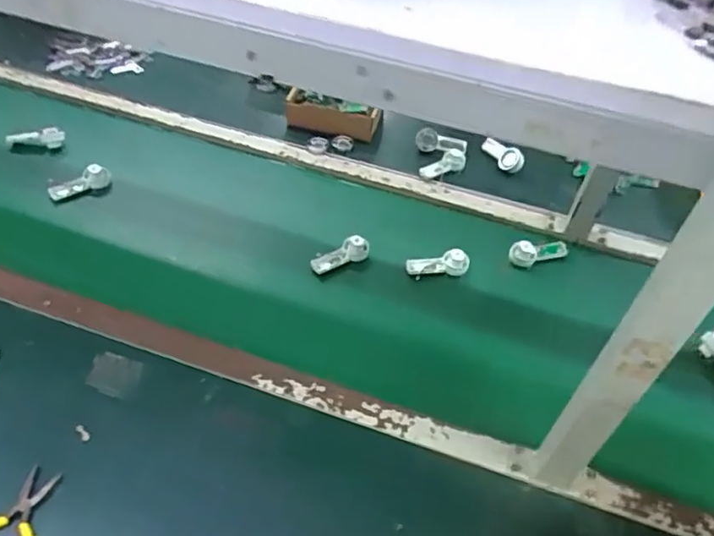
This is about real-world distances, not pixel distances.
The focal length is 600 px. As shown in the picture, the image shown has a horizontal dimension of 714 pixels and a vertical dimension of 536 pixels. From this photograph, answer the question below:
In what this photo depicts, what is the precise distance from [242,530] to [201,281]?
1.196 feet

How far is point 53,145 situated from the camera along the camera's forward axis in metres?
0.99

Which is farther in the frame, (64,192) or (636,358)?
(64,192)

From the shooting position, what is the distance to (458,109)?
432 millimetres

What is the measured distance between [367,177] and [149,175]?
0.36 meters

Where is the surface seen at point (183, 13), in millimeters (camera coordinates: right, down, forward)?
(-130, -191, 446)

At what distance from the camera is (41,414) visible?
2.236ft

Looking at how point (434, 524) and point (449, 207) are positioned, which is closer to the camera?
point (434, 524)

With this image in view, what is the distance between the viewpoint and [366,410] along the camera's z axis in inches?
28.43

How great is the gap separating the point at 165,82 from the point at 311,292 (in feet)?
1.97

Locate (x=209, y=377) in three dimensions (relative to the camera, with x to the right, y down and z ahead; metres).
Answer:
(-0.181, 0.134, 0.732)

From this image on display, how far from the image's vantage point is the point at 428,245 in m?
0.94

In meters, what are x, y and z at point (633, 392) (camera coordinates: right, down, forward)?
(0.241, 0.109, 0.519)

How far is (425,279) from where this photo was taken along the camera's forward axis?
0.89 metres

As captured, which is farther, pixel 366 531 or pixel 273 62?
pixel 366 531

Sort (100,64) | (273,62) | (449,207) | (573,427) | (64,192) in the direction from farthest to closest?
(100,64), (449,207), (64,192), (573,427), (273,62)

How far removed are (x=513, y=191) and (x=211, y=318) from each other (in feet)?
1.85

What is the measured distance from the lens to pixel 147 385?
721 millimetres

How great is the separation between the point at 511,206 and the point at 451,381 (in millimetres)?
362

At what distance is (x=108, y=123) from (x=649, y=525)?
1.00 metres

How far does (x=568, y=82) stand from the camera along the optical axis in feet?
1.31

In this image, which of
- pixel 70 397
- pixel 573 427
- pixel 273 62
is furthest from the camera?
pixel 70 397

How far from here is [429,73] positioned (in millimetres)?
424
